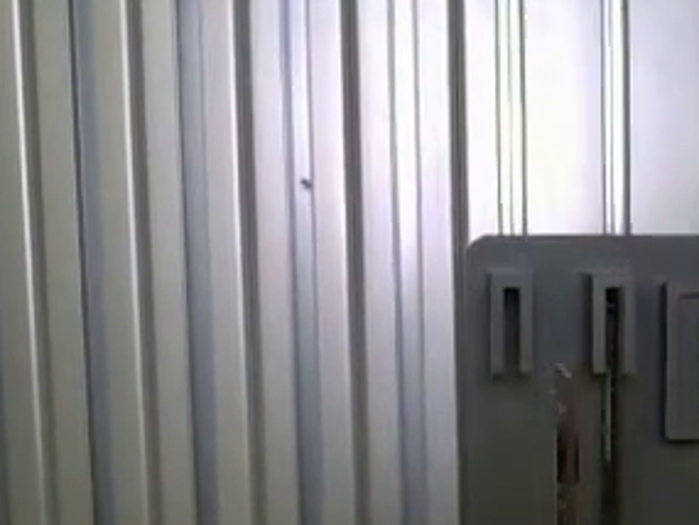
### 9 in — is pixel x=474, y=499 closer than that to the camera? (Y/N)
N

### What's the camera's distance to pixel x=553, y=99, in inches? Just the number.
14.3

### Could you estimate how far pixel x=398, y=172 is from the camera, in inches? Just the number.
14.5

